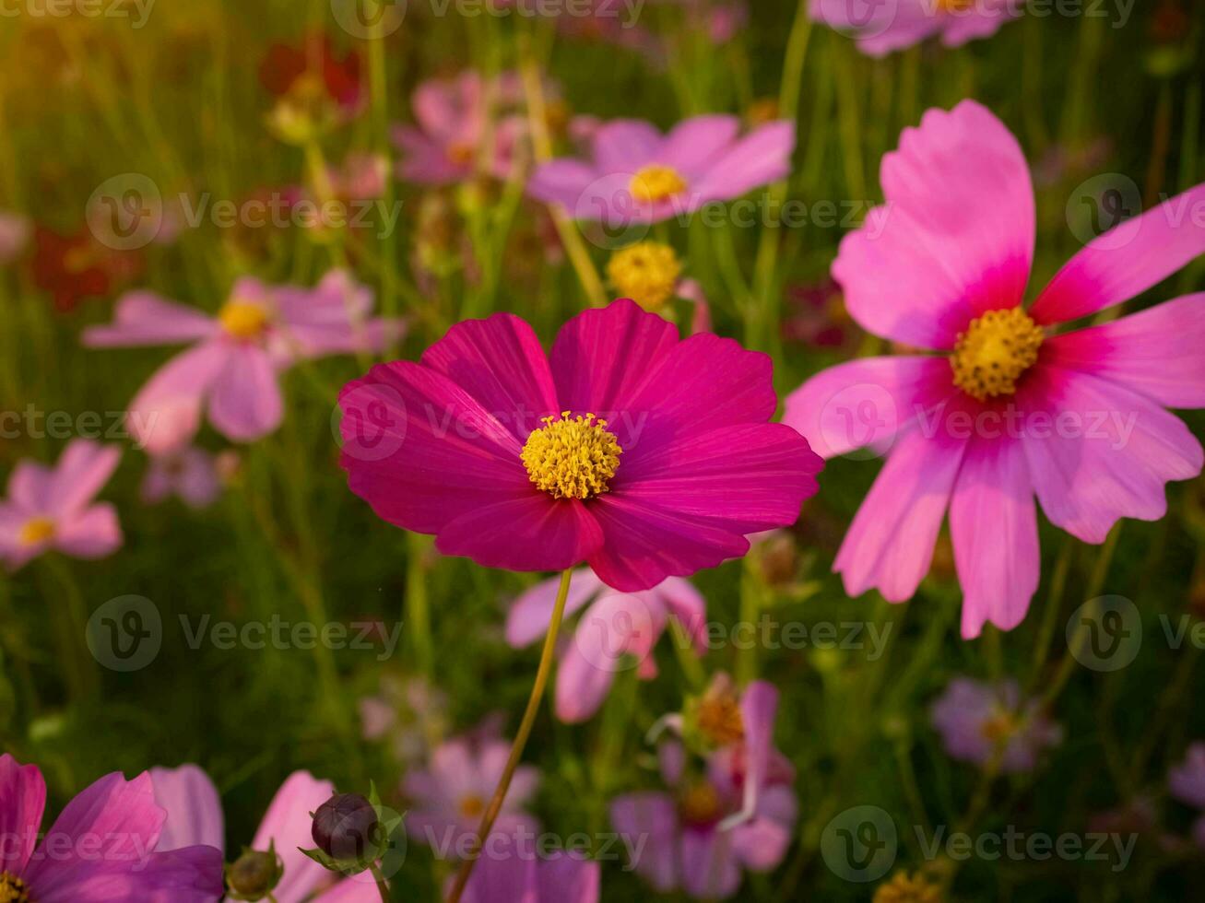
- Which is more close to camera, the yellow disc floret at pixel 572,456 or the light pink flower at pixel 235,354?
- the yellow disc floret
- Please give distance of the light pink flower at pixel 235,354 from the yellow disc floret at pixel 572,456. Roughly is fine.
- 18 cm
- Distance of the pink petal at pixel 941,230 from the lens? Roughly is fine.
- 26 cm
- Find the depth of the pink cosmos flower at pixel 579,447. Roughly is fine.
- 23 cm
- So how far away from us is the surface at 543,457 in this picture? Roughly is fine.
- 23 cm
